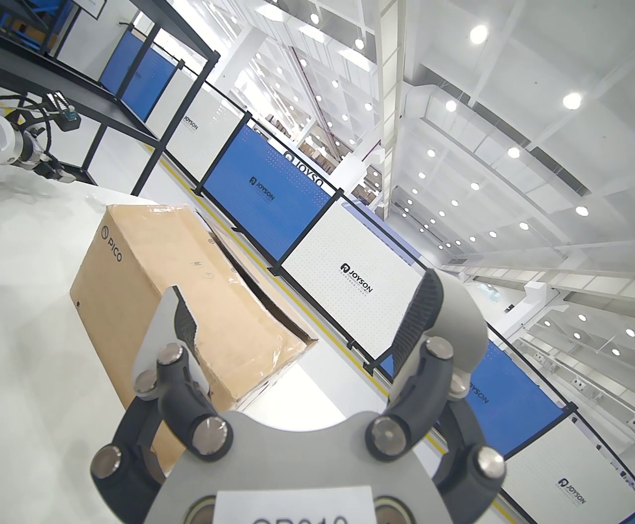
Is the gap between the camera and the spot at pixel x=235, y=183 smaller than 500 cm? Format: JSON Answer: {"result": true}
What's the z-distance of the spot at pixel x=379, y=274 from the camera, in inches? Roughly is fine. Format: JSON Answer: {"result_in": 94}
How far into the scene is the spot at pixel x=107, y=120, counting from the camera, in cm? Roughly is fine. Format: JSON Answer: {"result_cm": 66}
